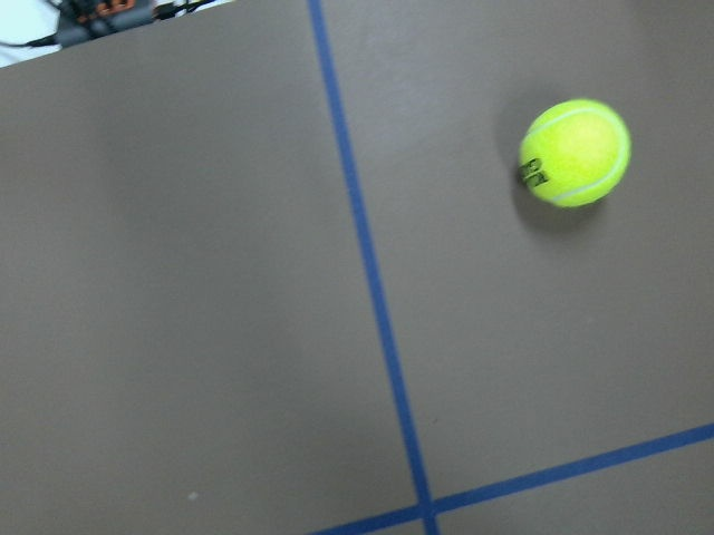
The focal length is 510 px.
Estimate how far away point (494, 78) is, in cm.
37.0
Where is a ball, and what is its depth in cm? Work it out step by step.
Location: (576, 144)
Endpoints: (575, 99), (575, 206)
Size in pixels = 206 − 99 = 107 px
True size ≈ 7.0 cm
Distance from the camera = focal length × true size / size in pixels = 510 × 7.0 / 107 = 33.4 cm
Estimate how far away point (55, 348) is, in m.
0.35
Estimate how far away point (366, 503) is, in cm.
34.2
